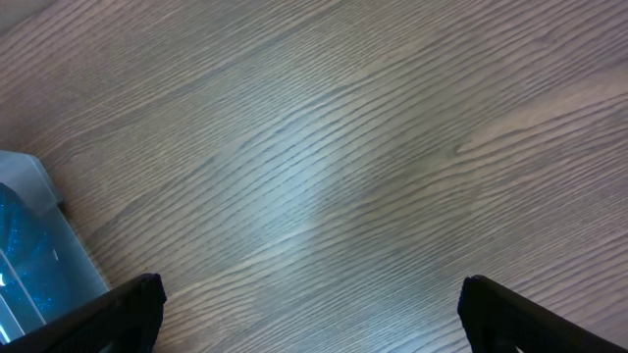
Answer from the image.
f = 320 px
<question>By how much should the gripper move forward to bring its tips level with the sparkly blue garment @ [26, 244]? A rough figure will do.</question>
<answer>19 cm</answer>
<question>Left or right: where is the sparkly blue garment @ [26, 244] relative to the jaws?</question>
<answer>left</answer>
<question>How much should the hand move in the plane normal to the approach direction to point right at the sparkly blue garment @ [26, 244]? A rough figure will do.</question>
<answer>29 cm left, then 13 cm down</answer>
